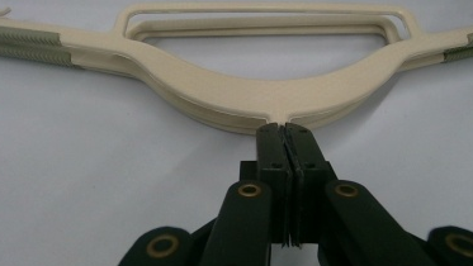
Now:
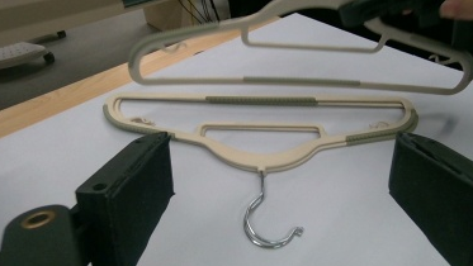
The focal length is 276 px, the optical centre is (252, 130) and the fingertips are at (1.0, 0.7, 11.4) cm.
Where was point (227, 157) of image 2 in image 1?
[193, 94]
